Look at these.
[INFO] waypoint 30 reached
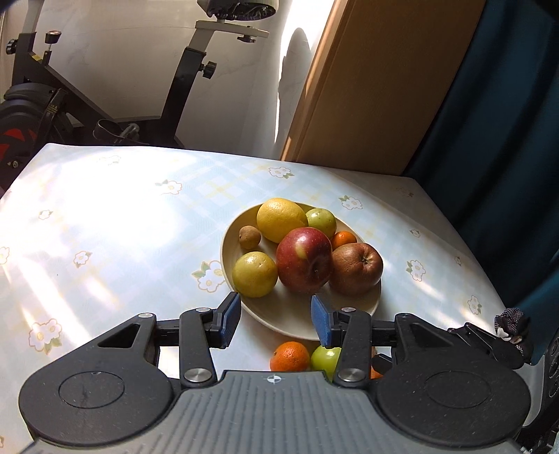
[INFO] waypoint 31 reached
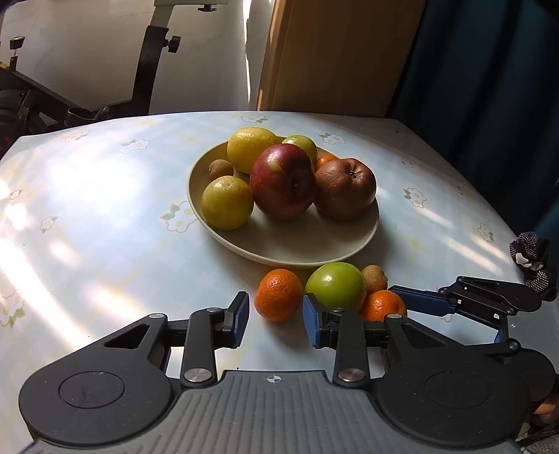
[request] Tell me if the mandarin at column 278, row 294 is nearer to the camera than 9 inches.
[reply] yes
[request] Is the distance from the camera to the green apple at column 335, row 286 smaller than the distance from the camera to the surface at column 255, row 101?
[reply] yes
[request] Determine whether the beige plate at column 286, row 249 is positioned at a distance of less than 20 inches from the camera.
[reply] yes
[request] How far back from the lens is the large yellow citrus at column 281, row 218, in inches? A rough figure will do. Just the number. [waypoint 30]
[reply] 12
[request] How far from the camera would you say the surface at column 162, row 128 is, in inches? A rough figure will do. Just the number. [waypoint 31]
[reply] 14
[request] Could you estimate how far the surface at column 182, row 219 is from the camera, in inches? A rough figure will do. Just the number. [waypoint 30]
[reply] 13
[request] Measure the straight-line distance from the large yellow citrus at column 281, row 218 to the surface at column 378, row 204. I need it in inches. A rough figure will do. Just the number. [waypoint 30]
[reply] 10
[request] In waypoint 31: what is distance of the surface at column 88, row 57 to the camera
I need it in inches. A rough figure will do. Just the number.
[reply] 24
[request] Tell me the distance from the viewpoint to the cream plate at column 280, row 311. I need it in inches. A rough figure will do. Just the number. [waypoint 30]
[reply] 11
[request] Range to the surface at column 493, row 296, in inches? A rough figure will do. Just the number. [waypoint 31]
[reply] 6
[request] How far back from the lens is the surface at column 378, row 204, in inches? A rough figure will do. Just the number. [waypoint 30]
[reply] 19
